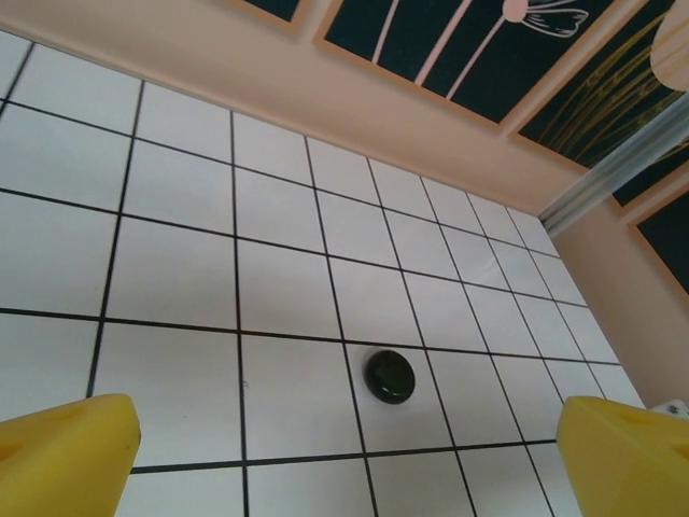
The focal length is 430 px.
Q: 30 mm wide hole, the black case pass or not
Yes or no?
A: no
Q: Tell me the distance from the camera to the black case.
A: around 374 mm
